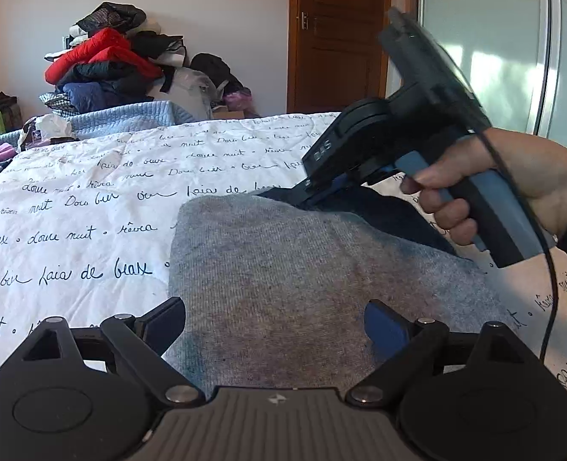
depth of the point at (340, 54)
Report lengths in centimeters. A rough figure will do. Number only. 232
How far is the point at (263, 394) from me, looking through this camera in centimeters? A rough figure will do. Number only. 6
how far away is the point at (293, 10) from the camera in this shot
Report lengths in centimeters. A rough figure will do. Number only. 203
